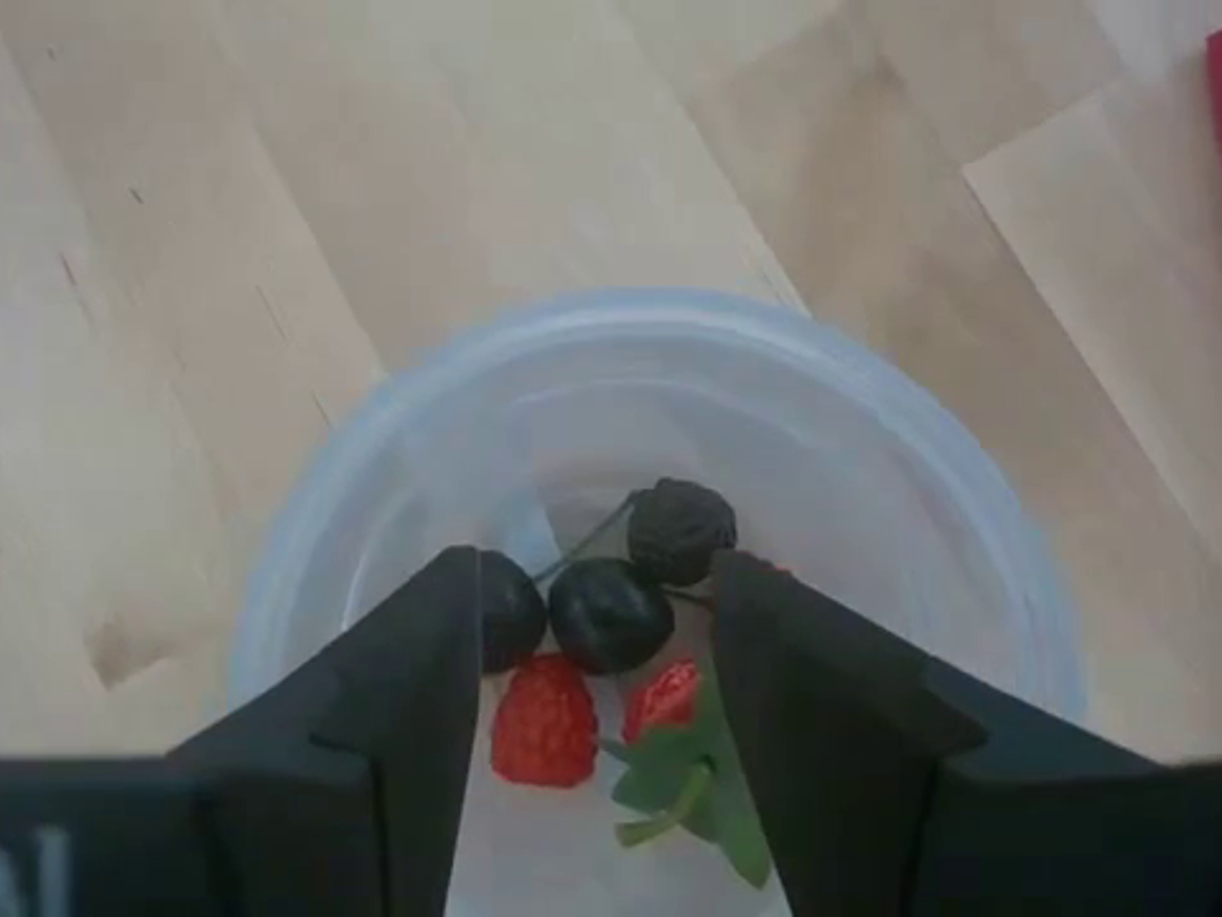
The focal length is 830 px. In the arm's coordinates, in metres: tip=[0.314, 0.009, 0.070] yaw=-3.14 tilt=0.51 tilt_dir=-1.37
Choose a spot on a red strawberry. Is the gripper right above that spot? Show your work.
Red strawberry: at (546, 727)
Going straight down, the gripper lands at: (617, 584)
Error right in the image ≈ -0.013 m
Error up in the image ≈ -0.026 m
Image right, in the arm's axes = (cos(yaw), sin(yaw)) = (cos(-3.14), sin(-3.14)) = (-1.000, -0.002)
Image up, in the arm's axes = (-sin(yaw), cos(yaw)) = (0.002, -1.000)
Move = error right * image right + error up * image up = -0.013 * (-1.000, -0.002) + (-0.026) * (0.002, -1.000) = (0.013, 0.026) m
Target = tip + move = (0.314, 0.009) + (0.013, 0.026) = (0.327, 0.035) m
Length of the move = sqrt(0.013^2 + 0.026^2) = 0.029 m
Lined up (within 0.02 m)? 0.029 >= 0.02, so no
